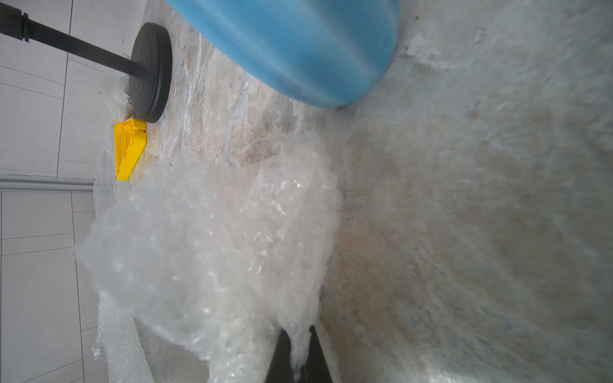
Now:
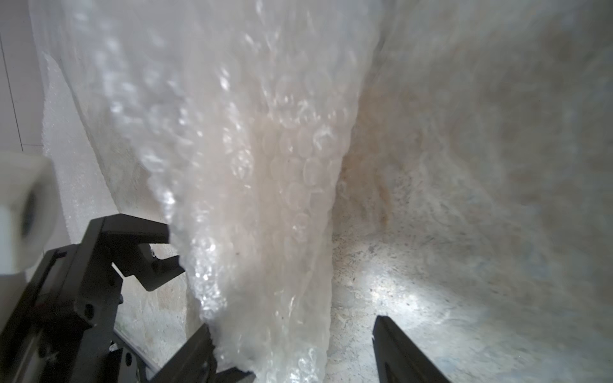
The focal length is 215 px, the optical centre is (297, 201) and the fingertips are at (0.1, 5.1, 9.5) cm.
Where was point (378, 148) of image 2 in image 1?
[381, 285]
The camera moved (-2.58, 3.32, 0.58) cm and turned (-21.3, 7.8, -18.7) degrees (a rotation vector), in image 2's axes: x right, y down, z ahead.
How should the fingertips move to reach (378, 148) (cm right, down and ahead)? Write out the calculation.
Same point in image 1: (381, 285)
Lens distortion: small, but non-square pixels can throw off triangulation
Estimated depth ≈ 11.8 cm
Right of the camera ≈ 4.5 cm
Down from the camera ≈ -2.7 cm
Offset = (right, down, depth) - fingertips = (4.5, -2.7, 11.8) - (0.1, 5.1, 9.5) = (4.4, -7.8, 2.3) cm
If I closed now, would that point be between the fingertips? no
